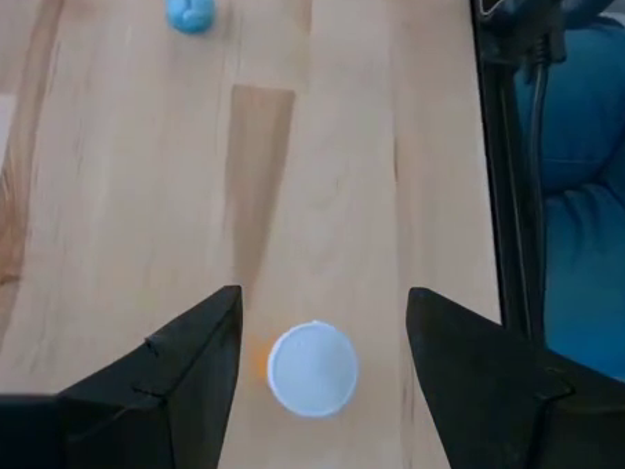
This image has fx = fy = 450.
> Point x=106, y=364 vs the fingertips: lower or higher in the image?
lower
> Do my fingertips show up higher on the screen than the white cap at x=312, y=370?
yes
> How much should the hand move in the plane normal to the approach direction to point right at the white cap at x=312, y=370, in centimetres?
left: 0.4, down: 2.7
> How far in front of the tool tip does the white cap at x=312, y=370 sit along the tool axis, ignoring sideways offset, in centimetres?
1.2
